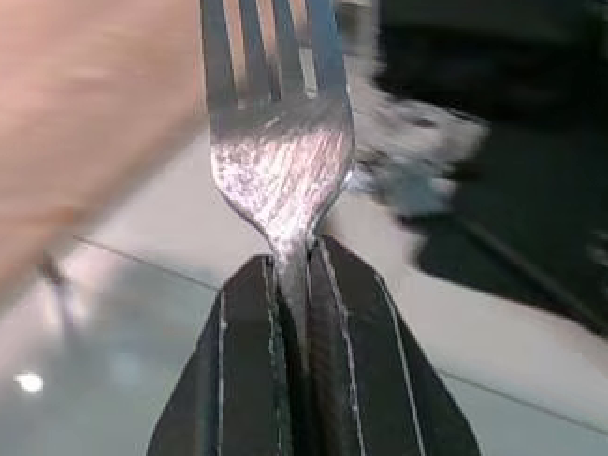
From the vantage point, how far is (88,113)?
365mm

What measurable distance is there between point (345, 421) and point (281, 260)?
3.7 cm

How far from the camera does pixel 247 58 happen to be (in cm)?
13.3

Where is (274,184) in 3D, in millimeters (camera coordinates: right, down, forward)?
(-5, -7, 117)

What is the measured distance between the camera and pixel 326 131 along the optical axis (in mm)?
121

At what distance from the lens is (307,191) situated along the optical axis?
0.115 meters

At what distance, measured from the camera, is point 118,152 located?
0.336m

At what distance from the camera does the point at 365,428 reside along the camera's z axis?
2.85 inches

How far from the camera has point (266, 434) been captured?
0.235 feet

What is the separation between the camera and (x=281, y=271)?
0.105 m

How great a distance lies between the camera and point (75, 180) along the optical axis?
12.53 inches

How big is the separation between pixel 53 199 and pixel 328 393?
0.833 feet

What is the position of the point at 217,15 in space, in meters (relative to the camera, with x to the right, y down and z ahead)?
(-0.017, -0.041, 0.145)

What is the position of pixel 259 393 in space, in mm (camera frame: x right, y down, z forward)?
(-4, 16, 75)
